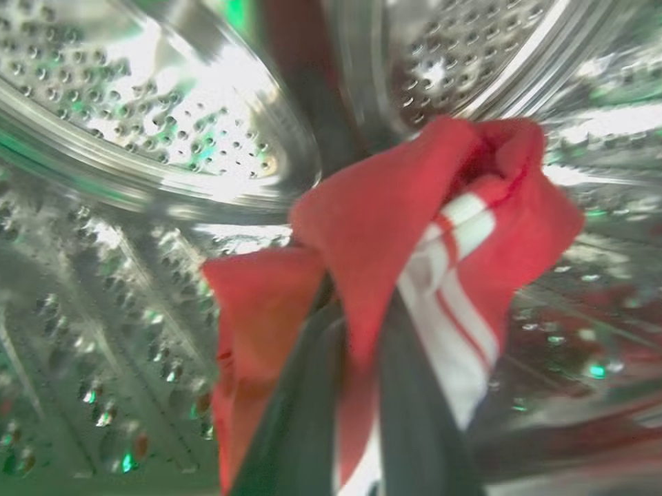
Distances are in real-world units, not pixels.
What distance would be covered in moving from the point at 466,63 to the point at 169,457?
1.120 ft

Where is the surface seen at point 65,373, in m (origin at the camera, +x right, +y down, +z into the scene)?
(-0.133, 0.063, 0.182)

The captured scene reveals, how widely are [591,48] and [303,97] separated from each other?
0.238m

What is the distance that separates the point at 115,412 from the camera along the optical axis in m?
0.177

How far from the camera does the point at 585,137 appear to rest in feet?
0.836

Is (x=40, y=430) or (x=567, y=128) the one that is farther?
(x=567, y=128)

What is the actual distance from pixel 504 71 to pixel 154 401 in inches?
13.87

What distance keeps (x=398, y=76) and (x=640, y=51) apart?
7.23 inches

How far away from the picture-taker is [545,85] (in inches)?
10.61

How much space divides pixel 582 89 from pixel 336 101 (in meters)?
0.207

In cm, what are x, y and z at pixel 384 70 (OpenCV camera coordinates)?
(4.5, -15.2, 28.4)

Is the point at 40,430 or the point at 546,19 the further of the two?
the point at 546,19

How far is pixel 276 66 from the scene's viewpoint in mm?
279

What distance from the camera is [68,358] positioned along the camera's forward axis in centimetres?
18.9

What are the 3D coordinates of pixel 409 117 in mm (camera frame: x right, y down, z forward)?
(74, -125, 316)

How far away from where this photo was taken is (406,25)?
259 mm

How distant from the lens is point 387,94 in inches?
11.76

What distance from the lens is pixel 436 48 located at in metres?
0.273

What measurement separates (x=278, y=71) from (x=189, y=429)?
26.0cm

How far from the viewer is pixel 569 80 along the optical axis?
25.7cm
